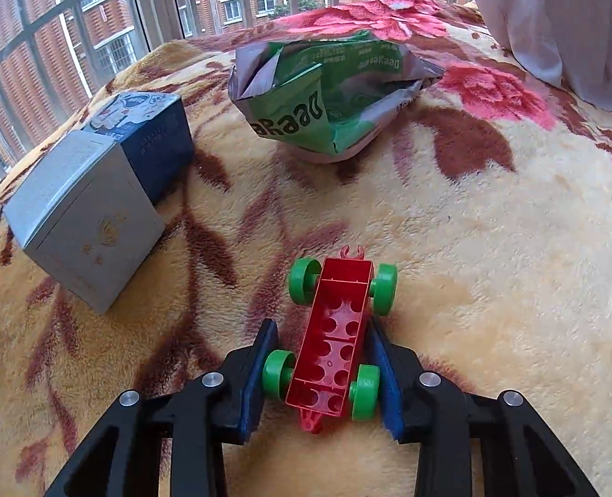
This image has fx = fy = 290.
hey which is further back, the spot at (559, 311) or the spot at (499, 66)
The spot at (499, 66).
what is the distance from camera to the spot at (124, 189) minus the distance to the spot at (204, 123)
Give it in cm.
-9.7 cm.
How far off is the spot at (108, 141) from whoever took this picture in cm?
9.4 cm.
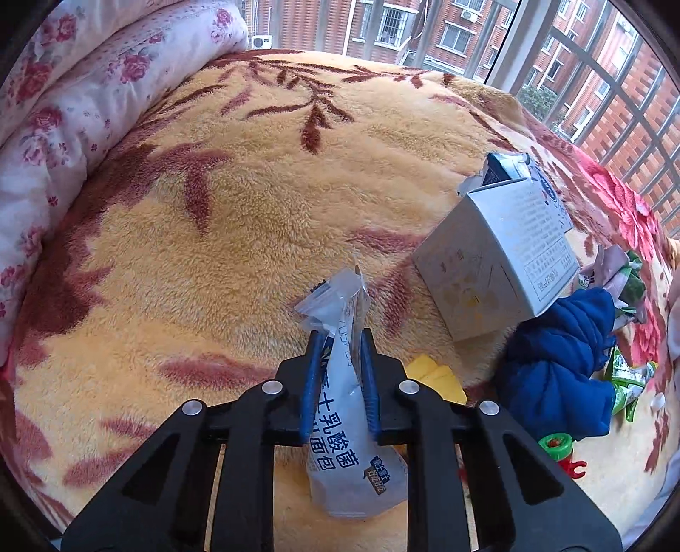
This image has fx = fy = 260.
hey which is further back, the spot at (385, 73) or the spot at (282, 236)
The spot at (385, 73).
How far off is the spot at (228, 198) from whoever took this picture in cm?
14.7 cm.
